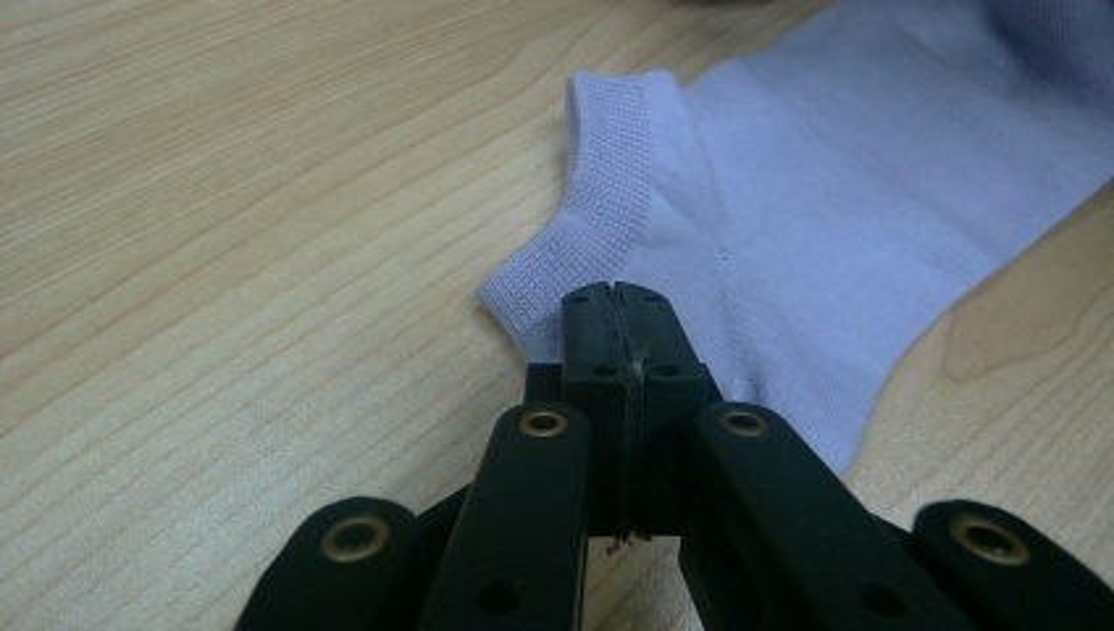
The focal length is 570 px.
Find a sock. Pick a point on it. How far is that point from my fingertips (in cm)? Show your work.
Where the fingertips would meet: at (605, 353), depth: about 11.4 cm
Sock: at (813, 190), depth: about 13.3 cm
Forward = object depth - fingertip depth = 13.3 - 11.4 = 1.9 cm
Right of the fingertips: about 5.0 cm
Down from the fingertips: about -3.7 cm
Distance = sqrt(forward^2 + right^2 + down^2) = sqrt(1.9^2 + 5.0^2 + (-3.7)^2) = 6.5 cm
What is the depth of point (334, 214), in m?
0.128
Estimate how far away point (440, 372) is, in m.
0.112
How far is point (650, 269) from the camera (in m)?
0.119
